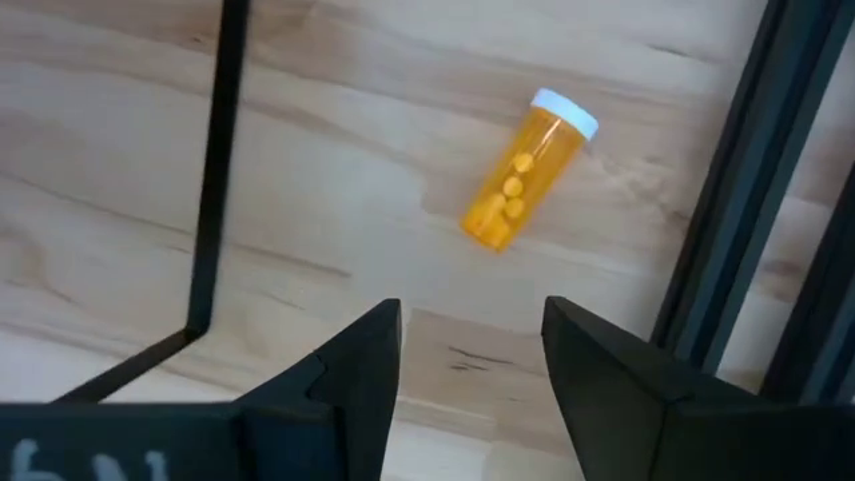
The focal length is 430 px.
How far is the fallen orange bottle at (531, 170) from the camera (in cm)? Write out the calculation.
True span ≈ 6.2 cm
Opposite edges: (486, 246), (572, 102)
Span in the image = sqrt((572 - 486)^2 + (246 - 102)^2) = 168 px
Distance = focal length * true span / span in the image = 430 * 6.2 / 168 = 15.9 cm
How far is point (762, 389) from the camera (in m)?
0.19
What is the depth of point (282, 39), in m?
0.18
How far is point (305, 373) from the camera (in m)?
0.07
